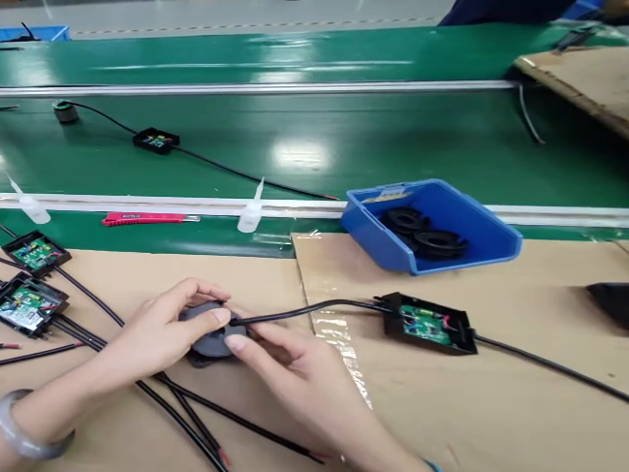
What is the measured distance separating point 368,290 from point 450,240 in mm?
124

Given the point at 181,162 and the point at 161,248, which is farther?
the point at 181,162

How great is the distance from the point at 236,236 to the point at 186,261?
0.08 m

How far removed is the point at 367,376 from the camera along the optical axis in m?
0.34

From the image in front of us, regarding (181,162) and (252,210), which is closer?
(252,210)

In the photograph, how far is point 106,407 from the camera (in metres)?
0.22

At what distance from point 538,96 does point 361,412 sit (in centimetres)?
81.3

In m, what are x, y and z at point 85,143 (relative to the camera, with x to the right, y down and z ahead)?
(-0.415, -0.248, 0.484)

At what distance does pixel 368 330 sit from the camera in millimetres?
371

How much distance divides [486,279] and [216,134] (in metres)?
1.05

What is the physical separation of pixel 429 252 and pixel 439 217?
7.2 cm

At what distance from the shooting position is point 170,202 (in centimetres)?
39.2

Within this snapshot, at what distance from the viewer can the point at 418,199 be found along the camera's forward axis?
1.633ft

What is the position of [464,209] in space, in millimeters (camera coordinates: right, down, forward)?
(145, -40, 457)

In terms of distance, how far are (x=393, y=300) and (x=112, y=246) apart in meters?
0.31

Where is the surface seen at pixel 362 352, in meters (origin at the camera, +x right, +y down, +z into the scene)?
(0.038, 0.147, 0.352)

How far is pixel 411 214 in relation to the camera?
0.49 metres

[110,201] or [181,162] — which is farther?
[181,162]

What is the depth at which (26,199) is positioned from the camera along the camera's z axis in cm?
26.8

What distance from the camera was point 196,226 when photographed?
39.2 centimetres

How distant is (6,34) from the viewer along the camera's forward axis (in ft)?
2.76
